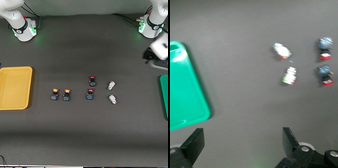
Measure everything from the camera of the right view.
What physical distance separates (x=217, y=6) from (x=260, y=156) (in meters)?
0.652

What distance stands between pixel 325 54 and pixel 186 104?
1.937ft

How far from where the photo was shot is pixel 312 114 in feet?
1.890

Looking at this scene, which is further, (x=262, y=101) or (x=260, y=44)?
(x=262, y=101)

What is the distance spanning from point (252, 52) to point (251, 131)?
337 millimetres

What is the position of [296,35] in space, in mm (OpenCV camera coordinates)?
(161, -185, 516)

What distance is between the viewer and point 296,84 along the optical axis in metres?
0.552

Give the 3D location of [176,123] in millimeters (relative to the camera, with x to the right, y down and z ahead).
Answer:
(-337, 172, 576)

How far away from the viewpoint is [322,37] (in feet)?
1.693

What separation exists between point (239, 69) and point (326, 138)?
487 millimetres

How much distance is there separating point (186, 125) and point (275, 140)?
0.386 m

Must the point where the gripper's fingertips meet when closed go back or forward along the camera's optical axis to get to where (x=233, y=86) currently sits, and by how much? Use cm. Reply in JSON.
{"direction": "forward", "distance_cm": 39.2}

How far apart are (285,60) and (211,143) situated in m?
0.488

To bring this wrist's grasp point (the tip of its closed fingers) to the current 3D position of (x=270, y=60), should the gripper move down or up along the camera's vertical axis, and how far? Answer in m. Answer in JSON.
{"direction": "up", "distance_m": 0.154}

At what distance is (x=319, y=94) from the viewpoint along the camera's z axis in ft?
1.835

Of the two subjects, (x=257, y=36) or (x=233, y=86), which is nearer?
(x=257, y=36)

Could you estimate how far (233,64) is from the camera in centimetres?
53.8

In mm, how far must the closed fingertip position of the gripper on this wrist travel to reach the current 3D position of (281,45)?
409

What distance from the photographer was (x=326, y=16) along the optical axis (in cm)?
50.2

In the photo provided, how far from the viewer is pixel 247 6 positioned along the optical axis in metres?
0.498

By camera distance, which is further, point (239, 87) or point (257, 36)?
point (239, 87)

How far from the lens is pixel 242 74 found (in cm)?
54.6

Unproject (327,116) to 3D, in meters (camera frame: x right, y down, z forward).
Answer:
(0.313, 0.140, 0.578)

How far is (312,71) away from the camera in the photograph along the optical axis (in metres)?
0.542

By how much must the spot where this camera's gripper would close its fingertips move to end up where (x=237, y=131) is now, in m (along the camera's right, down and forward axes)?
(-0.058, 0.144, 0.431)
